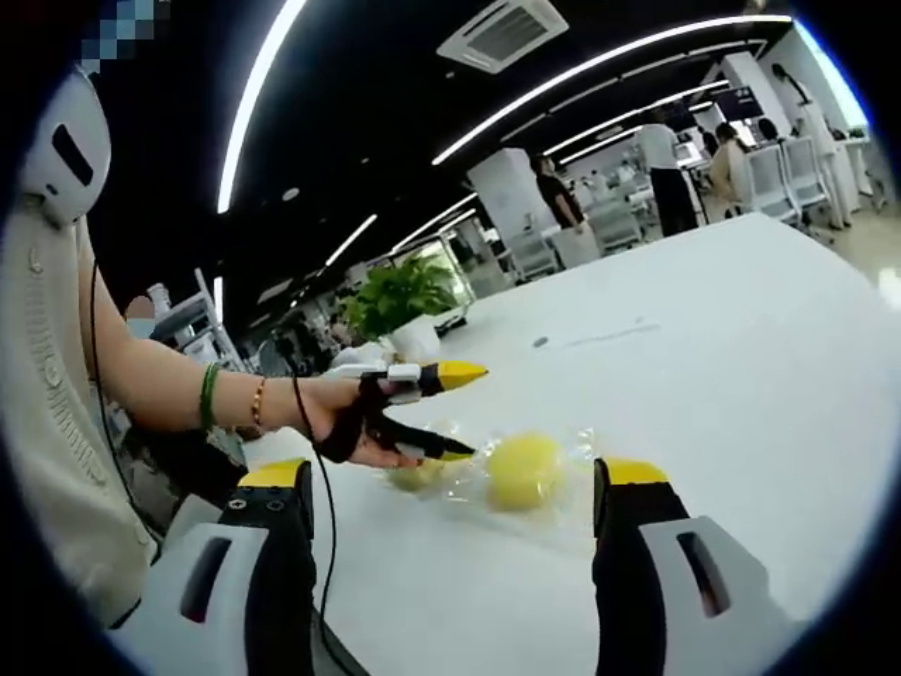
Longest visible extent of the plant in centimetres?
36.0 centimeters
